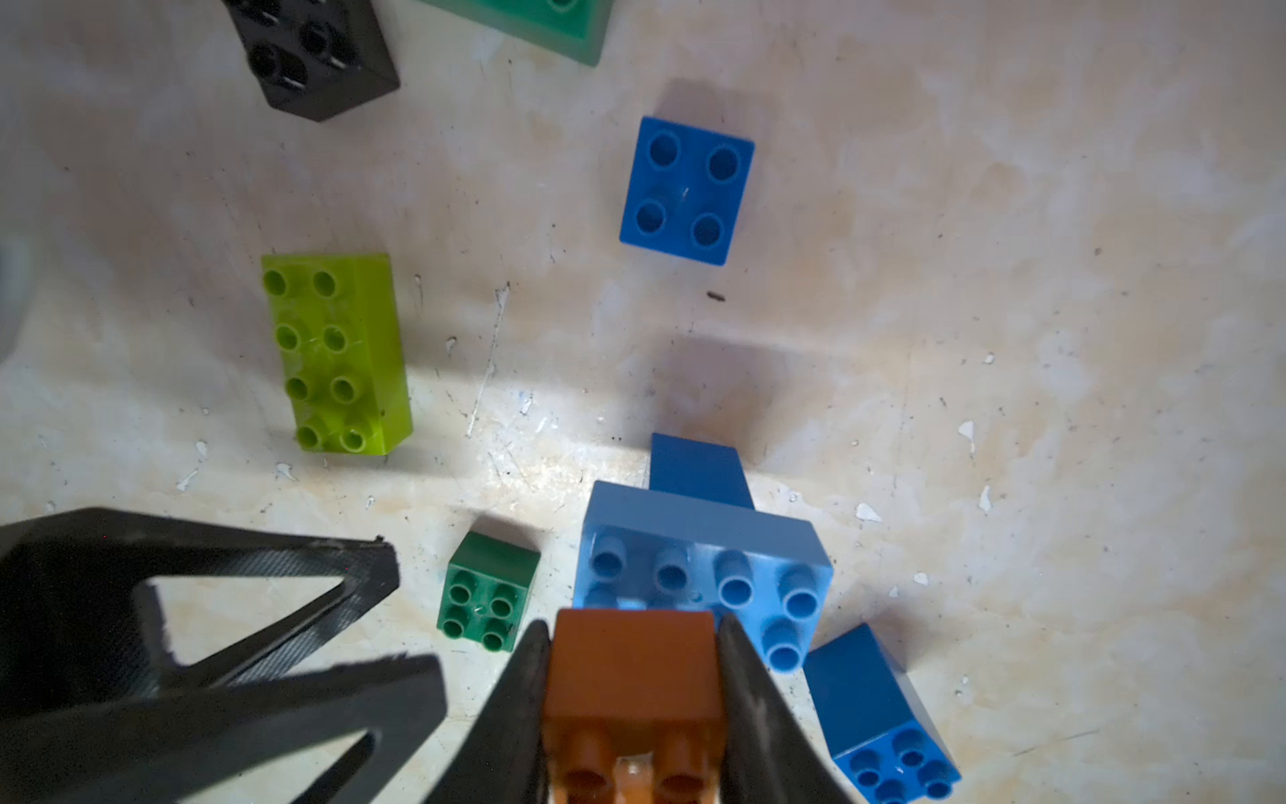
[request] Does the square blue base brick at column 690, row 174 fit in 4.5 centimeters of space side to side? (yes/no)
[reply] Yes
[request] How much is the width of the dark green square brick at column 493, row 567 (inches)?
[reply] I'd put it at 1.2 inches.
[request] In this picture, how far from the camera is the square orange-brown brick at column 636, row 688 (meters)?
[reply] 0.078 meters or so.
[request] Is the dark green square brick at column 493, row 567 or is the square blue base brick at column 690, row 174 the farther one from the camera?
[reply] Looks like the dark green square brick.
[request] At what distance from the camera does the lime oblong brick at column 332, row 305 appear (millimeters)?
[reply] Roughly 143 millimeters from the viewpoint.
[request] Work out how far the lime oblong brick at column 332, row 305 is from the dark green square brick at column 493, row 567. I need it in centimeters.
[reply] Straight line: 10.3 centimeters.
